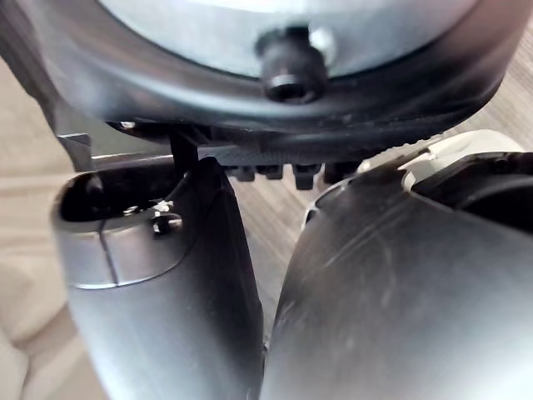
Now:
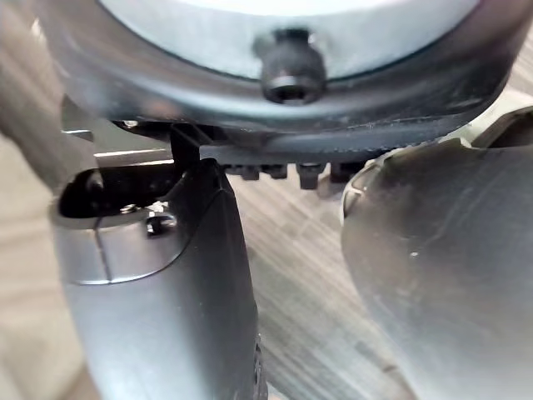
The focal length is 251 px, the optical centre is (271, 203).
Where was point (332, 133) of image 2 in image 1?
on the gripper
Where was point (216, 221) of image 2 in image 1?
on the gripper
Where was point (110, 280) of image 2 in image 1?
moved
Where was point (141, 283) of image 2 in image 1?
moved
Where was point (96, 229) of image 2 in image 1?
on the gripper
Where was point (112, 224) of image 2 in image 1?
on the gripper
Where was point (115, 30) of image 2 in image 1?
on the gripper
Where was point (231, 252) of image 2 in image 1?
on the gripper
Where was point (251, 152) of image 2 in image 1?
on the gripper
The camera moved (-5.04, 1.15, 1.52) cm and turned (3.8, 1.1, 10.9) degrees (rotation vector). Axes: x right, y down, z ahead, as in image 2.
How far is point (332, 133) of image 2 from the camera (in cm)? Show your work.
Match in image 1: it moves with the camera, so can't triangulate
Depth: about 6.5 cm
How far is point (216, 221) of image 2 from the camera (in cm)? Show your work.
Match in image 1: it moves with the camera, so can't triangulate
Depth: about 6.2 cm
